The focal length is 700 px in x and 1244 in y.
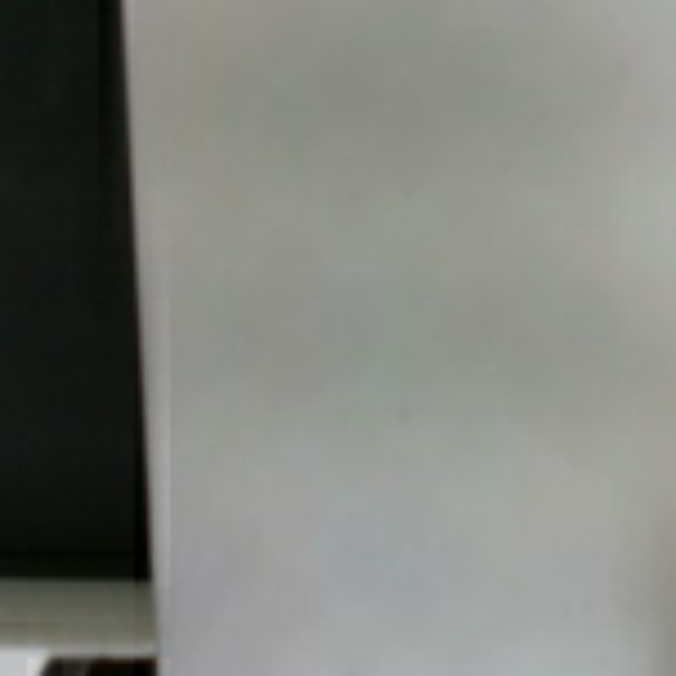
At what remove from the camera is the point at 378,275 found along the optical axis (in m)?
0.069

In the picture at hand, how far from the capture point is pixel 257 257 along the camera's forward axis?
2.74 inches

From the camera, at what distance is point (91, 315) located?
27.9 centimetres

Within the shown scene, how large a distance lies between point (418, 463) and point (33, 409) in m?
0.247

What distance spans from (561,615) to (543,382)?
1.4 centimetres

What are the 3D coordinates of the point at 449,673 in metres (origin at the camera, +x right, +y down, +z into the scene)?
(0.012, 0.020, 0.074)

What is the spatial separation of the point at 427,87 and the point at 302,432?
2.3 centimetres

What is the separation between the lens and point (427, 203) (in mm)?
68

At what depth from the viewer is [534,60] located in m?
0.066

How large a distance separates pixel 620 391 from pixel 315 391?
0.101ft

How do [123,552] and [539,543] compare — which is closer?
[539,543]

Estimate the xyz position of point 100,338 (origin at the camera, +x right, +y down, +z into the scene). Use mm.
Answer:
(-91, 0, 281)

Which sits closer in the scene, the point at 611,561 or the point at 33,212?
the point at 611,561

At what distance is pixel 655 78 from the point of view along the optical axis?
65mm

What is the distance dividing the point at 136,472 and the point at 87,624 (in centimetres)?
3.8

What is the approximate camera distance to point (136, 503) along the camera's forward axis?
0.291 meters

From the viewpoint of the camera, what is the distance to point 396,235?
6.9cm

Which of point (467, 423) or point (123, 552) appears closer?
point (467, 423)

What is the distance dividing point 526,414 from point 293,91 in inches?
1.15

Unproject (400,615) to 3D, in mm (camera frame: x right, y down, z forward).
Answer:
(7, 16, 74)

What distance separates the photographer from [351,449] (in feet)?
0.235
